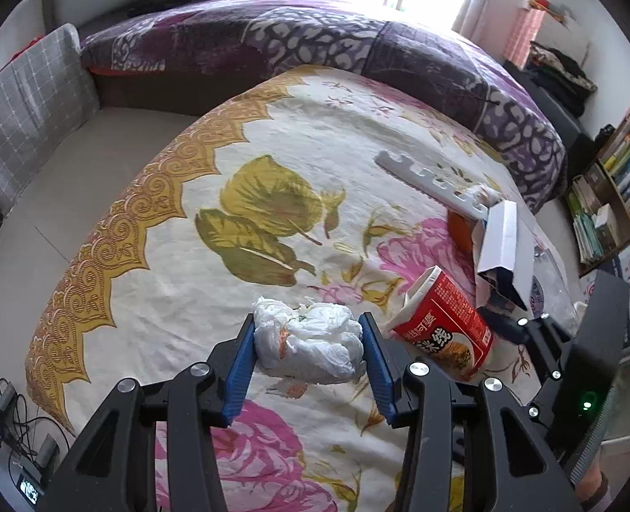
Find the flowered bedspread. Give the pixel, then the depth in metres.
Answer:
(190, 240), 0.212 metres

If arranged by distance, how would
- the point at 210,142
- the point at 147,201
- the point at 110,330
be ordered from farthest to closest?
the point at 210,142 > the point at 147,201 > the point at 110,330

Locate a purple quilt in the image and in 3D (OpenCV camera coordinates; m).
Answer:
(357, 39), at (0.089, -0.443, 0.384)

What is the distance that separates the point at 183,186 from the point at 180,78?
592mm

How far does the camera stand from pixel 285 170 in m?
0.264

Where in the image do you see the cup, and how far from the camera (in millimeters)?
[445,323], 173 millimeters

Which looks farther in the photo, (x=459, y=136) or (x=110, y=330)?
(x=459, y=136)

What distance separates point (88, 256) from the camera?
186 mm

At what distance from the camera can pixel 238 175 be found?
0.253m

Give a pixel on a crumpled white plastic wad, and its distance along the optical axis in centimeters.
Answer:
(311, 340), 9.3 centimeters

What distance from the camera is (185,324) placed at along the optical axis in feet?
0.586

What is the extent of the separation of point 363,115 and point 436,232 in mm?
194

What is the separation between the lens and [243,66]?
0.477 metres

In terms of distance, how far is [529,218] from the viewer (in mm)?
322

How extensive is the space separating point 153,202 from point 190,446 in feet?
0.816

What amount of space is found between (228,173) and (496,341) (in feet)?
1.091

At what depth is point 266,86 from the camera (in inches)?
13.62

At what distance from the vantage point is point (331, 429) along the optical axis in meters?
0.158

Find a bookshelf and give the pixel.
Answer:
(616,181)

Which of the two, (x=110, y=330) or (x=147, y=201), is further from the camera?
(x=147, y=201)

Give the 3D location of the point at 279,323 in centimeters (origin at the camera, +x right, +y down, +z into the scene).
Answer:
(-1.4, 2.7, 9.8)

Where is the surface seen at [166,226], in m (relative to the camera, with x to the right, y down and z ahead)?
(-0.141, -0.028, 0.214)
